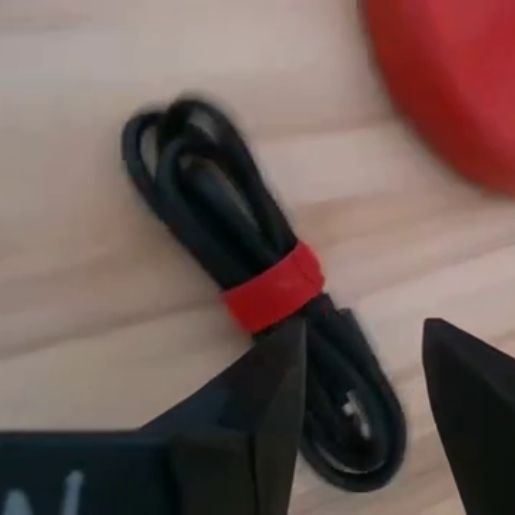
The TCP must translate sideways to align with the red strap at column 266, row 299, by 26 mm left.
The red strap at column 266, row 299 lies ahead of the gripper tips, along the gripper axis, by 19 mm.
